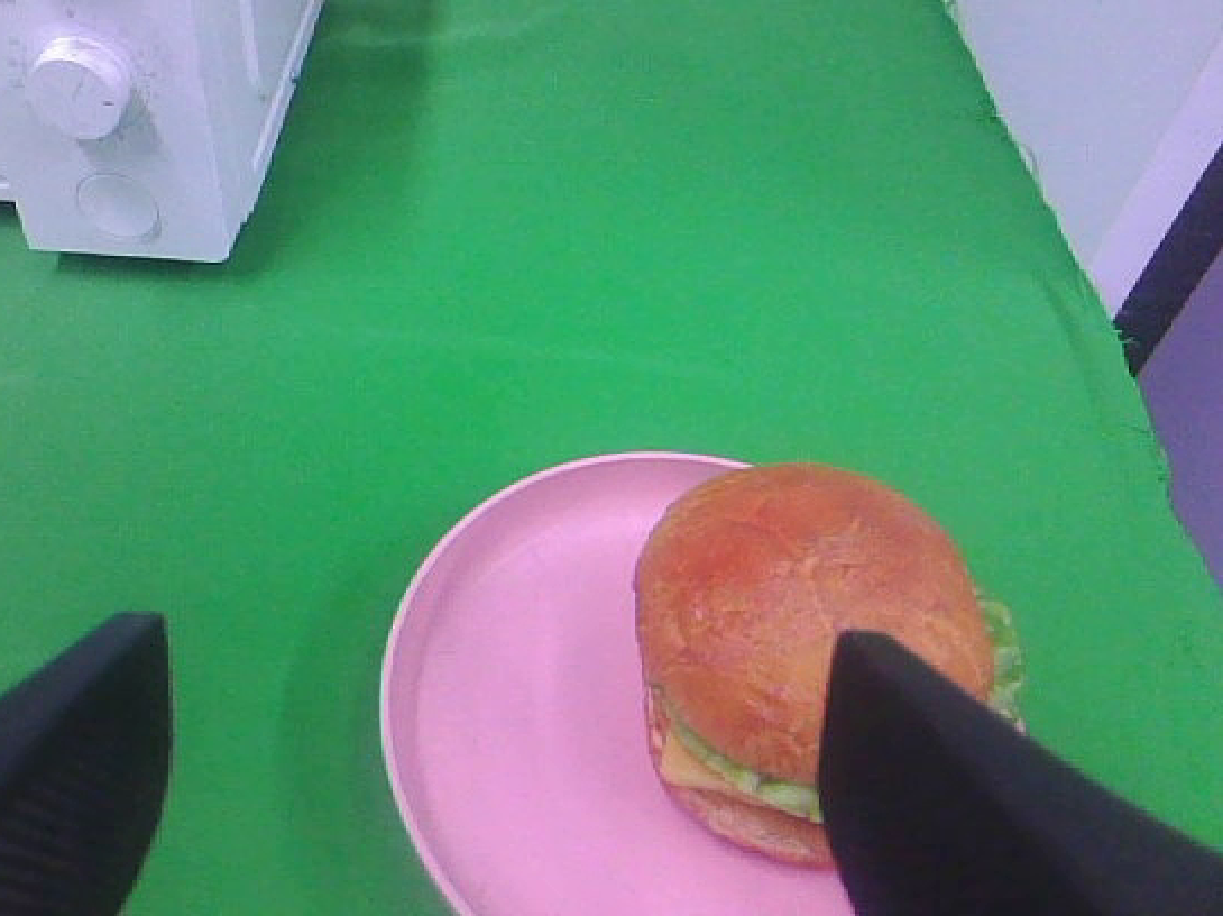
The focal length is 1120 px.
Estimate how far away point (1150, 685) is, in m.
0.41
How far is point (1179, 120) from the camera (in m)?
0.54
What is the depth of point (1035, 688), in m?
0.41
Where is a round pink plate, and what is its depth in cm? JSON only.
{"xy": [512, 742], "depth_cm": 37.4}
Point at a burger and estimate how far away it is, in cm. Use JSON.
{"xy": [802, 631], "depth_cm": 30.8}
